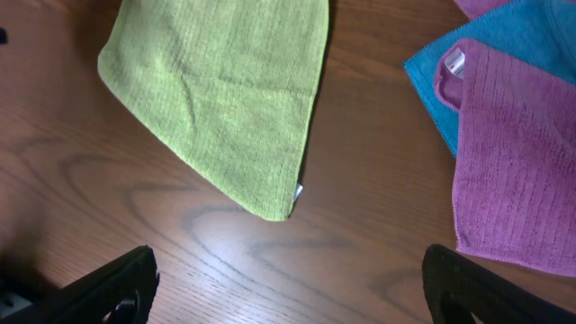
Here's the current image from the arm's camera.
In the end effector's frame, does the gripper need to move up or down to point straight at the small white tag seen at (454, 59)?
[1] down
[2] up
2

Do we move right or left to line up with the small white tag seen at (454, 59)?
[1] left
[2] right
2

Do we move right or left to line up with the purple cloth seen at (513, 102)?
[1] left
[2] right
2

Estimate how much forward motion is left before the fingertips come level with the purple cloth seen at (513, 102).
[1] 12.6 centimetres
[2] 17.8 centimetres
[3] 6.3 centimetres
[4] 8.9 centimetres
2

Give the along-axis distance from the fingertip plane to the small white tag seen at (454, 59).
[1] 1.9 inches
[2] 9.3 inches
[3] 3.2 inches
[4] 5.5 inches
2

